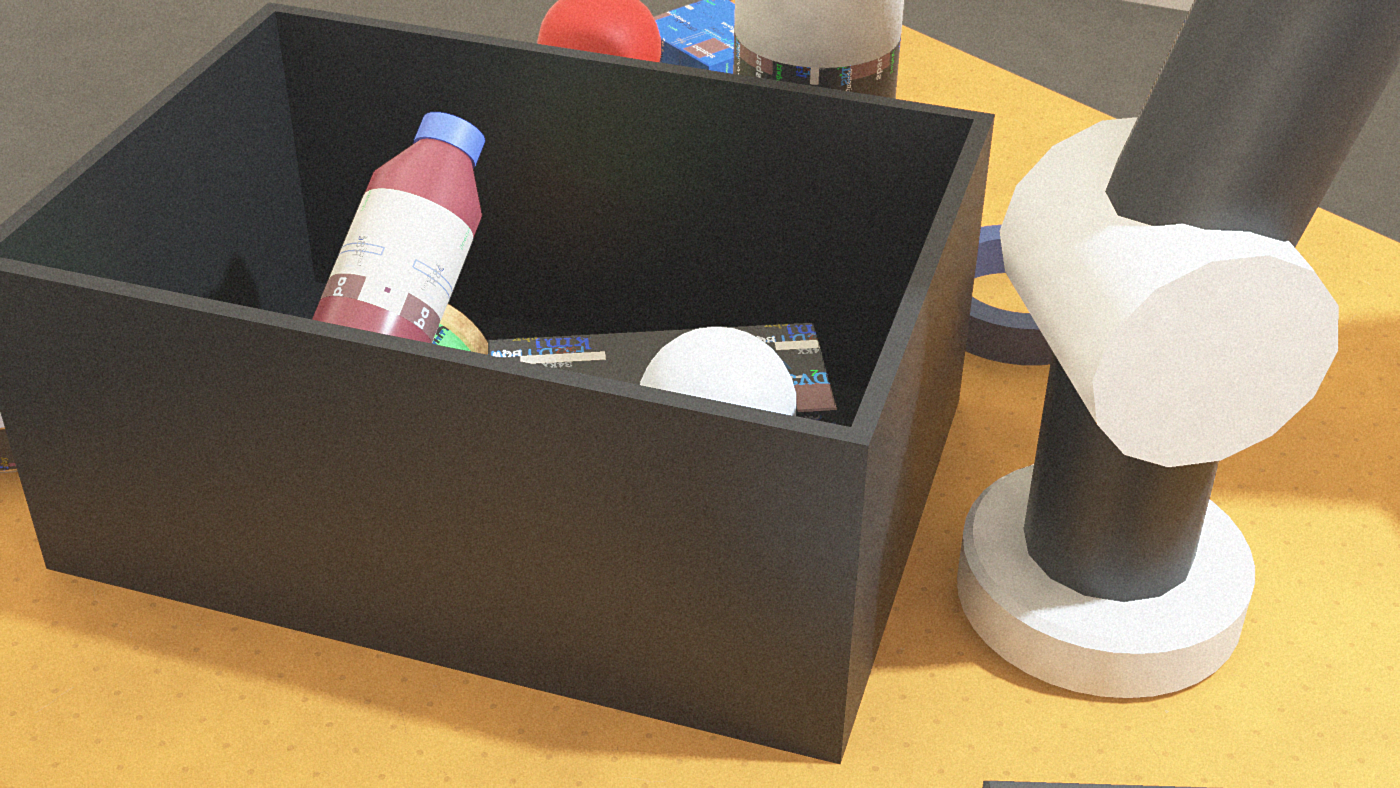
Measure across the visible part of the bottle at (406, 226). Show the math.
Physical size ≈ 5.1 cm
Edge pixels: (358, 208), (467, 250)
Size in the image = √((467 − 358)² + (250 − 208)²) = 117 px
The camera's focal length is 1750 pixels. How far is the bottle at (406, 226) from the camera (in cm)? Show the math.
Depth = focal length × physical size ÷ size in the image = 1750 × 5.1 ÷ 117 = 76.3 cm
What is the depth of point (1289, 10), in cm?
60.2
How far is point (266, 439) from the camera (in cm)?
71.7
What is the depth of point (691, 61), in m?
1.186
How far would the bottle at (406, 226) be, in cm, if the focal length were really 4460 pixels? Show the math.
Depth = focal length × physical size ÷ size in the image = 4460 × 5.1 ÷ 117 = 194.4 cm
